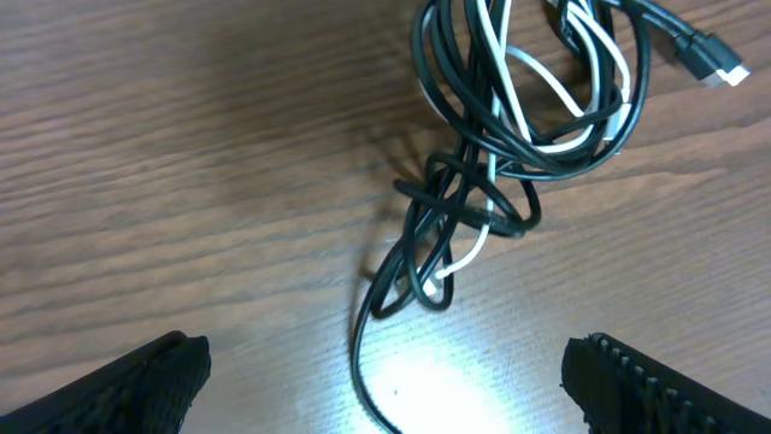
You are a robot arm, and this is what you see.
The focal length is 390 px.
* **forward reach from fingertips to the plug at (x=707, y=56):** 5.4in
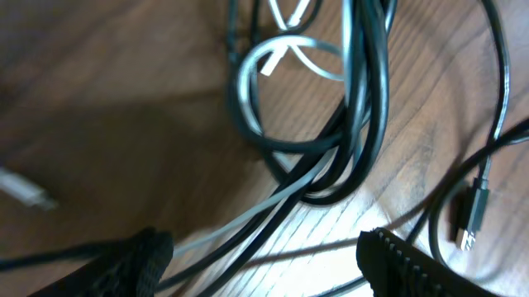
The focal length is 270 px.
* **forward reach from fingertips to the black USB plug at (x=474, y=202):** 2.5in
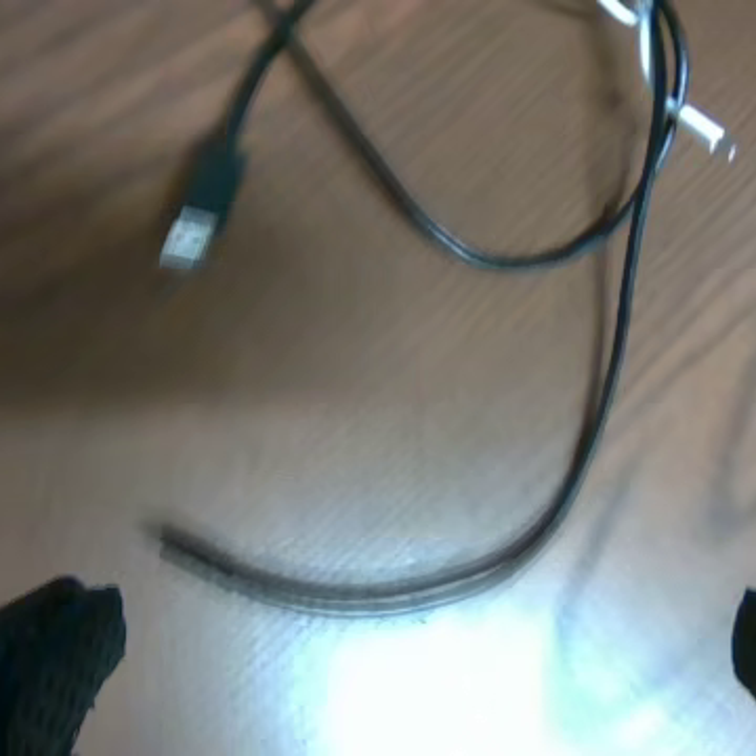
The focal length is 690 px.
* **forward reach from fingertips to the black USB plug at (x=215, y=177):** 6.2in
